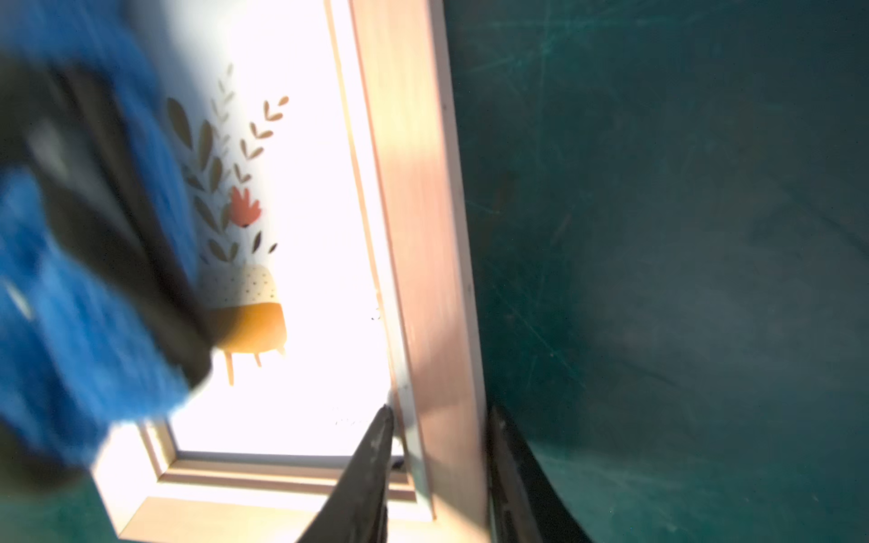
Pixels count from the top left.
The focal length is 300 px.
Is the blue plush cloth located at <86, 372> located on the left relative to the gripper in this image?
1: Yes
2: No
1: Yes
In camera terms, does the TCP go up or down to point at the blue plush cloth located at <86, 372>?
1: up
2: down
1: up
